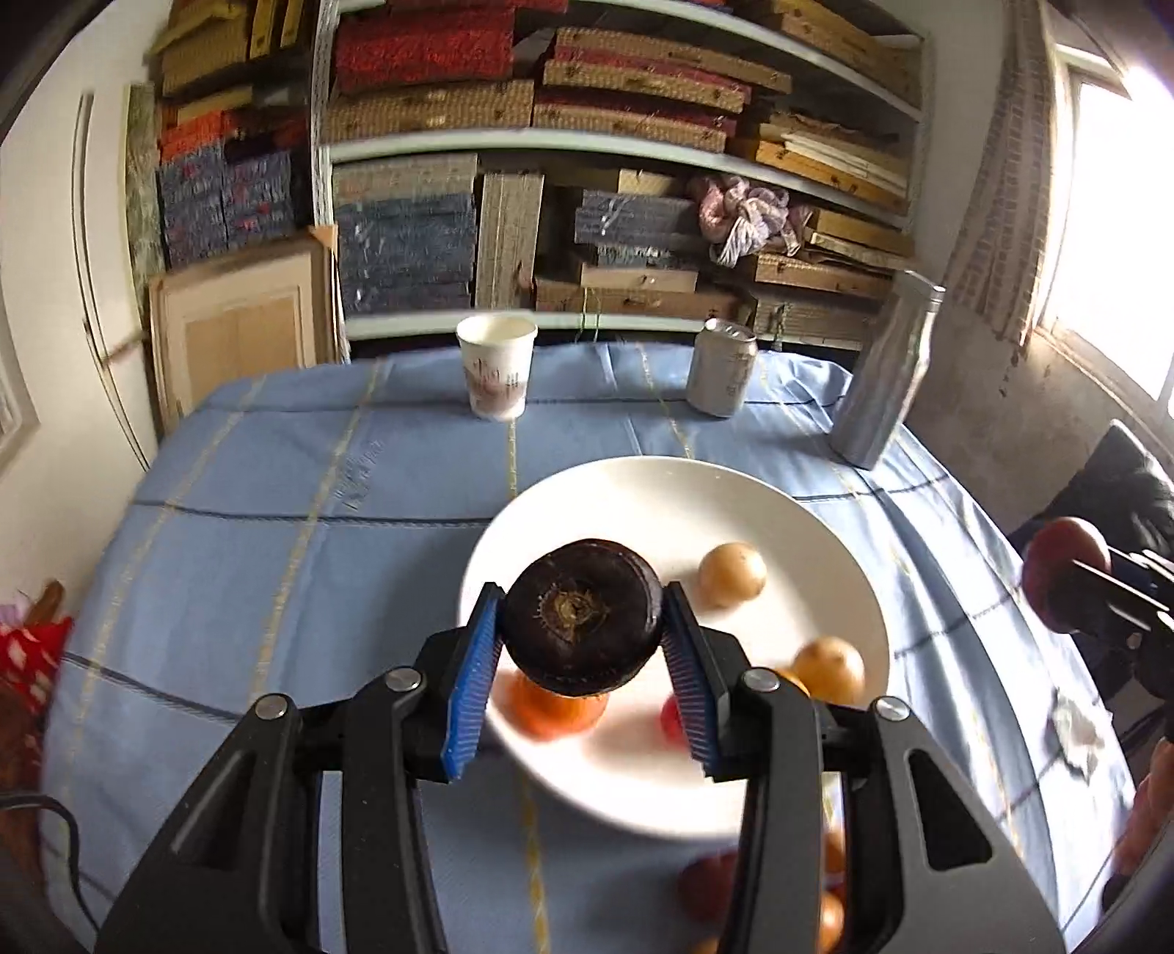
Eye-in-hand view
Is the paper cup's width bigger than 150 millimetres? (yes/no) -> no
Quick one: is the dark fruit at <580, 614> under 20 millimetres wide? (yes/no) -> no
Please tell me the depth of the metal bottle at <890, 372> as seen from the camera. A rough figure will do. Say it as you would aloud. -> three hundred fifty-eight millimetres
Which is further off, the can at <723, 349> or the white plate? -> the can
